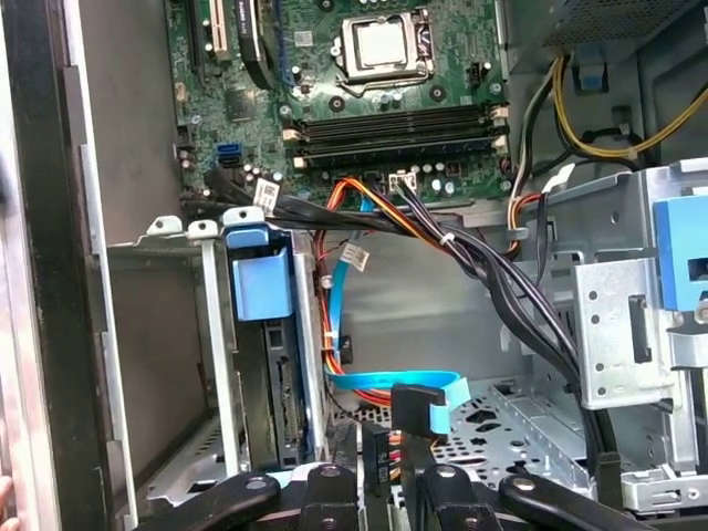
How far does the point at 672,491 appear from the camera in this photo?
7.05 inches

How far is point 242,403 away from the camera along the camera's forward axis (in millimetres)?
193

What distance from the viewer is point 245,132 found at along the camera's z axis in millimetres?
326

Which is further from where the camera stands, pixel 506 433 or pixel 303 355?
pixel 506 433

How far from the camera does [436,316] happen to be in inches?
13.64

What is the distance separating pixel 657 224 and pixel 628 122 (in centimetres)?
20.1

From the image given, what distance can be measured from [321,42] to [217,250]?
21.2 centimetres

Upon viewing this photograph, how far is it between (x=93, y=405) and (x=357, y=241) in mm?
174

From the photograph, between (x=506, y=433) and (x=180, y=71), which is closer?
(x=506, y=433)

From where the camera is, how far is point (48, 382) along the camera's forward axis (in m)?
0.170

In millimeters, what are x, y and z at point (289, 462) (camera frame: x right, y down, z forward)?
(-29, 85, 192)

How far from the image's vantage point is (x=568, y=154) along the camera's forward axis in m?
0.330

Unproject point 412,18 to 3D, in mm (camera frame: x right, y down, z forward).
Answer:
(43, -187, 322)

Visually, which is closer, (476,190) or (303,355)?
(303,355)

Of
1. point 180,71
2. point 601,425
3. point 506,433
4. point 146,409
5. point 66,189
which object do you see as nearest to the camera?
point 66,189

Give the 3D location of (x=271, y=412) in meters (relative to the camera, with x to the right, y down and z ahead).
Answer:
(-0.036, 0.062, 0.192)

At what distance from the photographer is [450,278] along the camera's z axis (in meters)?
0.346

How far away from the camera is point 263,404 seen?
192 mm

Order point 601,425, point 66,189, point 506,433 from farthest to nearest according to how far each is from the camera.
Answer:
point 506,433 → point 601,425 → point 66,189

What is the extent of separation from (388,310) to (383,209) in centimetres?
9.8

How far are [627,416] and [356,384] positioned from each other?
13.3 cm

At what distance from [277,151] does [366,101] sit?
0.076 metres

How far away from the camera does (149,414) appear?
23.6 centimetres
